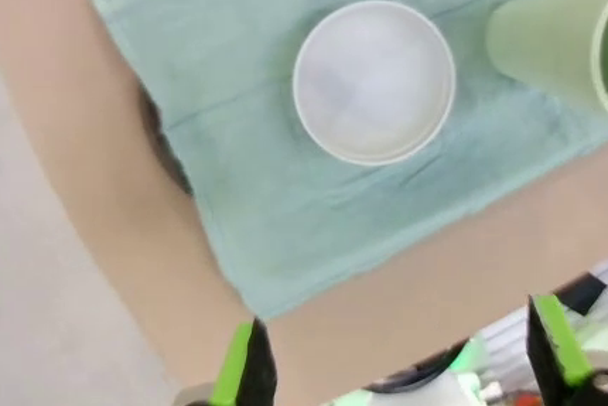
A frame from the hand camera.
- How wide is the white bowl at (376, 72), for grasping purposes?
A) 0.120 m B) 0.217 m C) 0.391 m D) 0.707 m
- A) 0.120 m
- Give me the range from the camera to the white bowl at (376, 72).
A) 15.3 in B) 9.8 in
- A) 15.3 in
